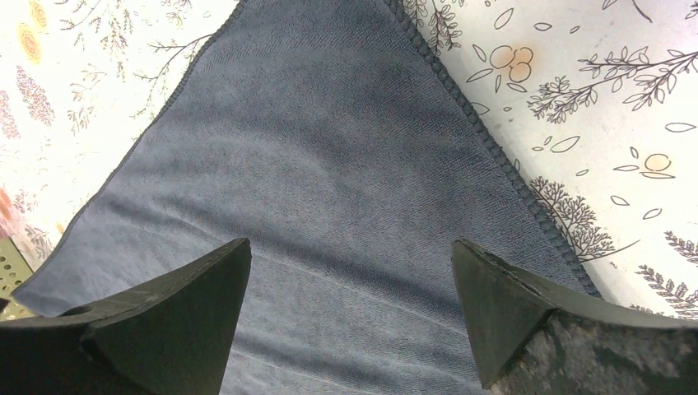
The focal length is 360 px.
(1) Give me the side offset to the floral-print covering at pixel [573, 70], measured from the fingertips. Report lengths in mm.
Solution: 86 millimetres to the right
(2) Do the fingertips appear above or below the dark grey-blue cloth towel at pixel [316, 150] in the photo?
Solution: below
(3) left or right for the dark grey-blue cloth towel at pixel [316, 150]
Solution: left
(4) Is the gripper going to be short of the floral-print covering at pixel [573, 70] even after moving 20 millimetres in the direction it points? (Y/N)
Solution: Y
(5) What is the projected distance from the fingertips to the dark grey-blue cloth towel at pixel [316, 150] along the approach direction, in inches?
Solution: approx. 3.0 inches
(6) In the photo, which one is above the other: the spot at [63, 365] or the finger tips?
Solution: the finger tips
